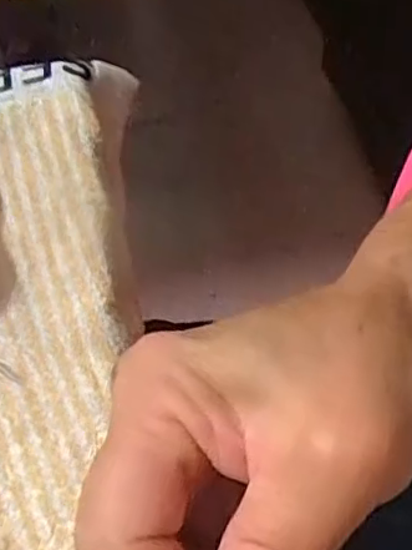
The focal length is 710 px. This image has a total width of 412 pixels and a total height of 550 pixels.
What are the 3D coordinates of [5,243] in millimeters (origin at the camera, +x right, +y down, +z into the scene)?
(-92, -14, 325)

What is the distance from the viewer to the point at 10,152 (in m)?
0.349

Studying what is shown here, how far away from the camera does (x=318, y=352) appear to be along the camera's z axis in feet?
0.511

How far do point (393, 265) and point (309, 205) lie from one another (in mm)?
717

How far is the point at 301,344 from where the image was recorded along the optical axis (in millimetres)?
158

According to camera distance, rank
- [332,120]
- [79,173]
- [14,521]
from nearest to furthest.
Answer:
[14,521], [79,173], [332,120]

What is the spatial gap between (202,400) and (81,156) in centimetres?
21.4

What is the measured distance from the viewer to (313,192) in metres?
0.883

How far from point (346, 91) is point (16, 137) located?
1.661 feet

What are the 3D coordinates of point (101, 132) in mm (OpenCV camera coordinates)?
(-53, -72, 360)

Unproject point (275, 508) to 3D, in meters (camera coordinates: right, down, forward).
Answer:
(0.015, 0.050, 0.149)

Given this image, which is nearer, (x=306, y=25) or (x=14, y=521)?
(x=14, y=521)

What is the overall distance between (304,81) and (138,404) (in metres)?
0.674

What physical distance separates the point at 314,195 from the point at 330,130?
9.2 centimetres

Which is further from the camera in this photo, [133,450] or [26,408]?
[26,408]

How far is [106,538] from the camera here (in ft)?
0.488

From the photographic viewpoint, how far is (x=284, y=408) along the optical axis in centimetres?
15.1

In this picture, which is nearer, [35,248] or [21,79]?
[35,248]

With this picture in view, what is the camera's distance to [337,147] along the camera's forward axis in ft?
2.787

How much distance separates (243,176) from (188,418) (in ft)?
2.393

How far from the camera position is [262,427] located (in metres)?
0.155

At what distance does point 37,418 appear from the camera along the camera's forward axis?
28.6 cm

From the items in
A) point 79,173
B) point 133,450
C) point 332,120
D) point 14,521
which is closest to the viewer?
point 133,450
